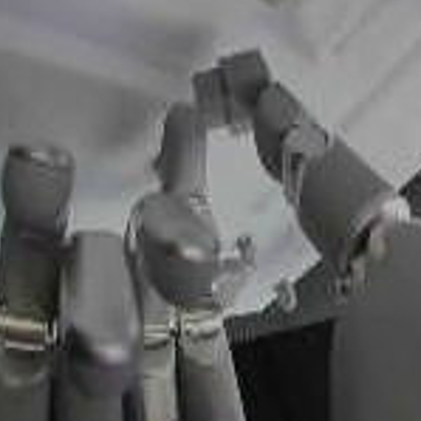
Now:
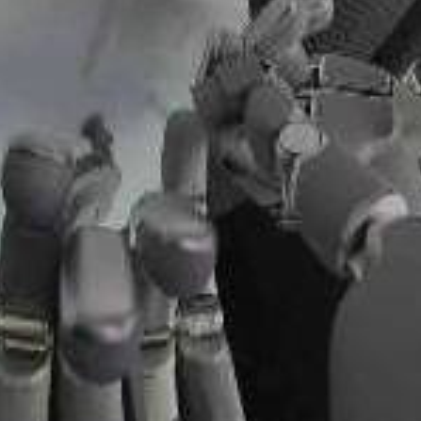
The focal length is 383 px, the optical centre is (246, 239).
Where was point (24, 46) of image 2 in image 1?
[234, 174]
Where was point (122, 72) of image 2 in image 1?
[283, 209]
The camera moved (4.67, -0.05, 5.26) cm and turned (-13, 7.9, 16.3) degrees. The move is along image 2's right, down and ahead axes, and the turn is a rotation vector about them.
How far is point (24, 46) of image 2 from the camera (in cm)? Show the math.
Match in image 1: (234, 174)
Lens distortion: too large to triangulate
Depth by eye ≈ 14.0 cm
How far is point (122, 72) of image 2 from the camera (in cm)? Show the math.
Match in image 1: (283, 209)
Lens distortion: too large to triangulate
Depth by eye ≈ 20.7 cm
